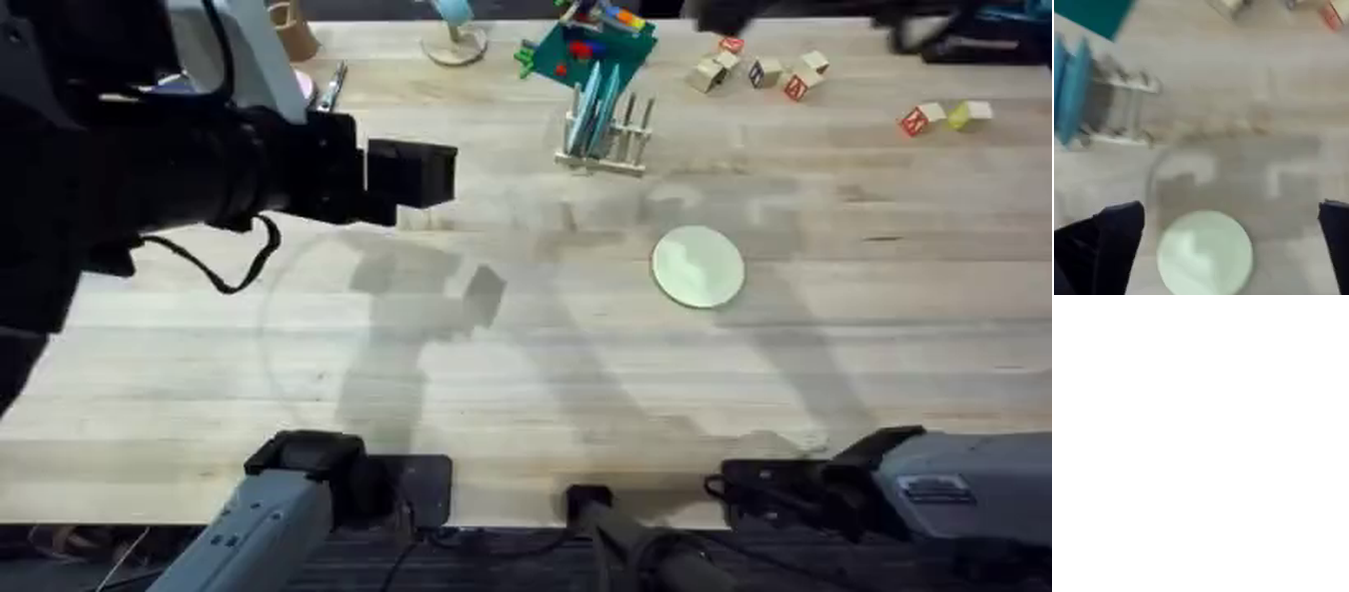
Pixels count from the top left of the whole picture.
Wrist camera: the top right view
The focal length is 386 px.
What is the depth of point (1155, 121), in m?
0.468
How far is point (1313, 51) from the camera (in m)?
0.495
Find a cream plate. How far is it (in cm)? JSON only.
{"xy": [1205, 258], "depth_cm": 47.0}
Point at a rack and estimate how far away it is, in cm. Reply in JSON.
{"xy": [1119, 105], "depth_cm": 46.2}
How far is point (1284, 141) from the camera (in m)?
0.488
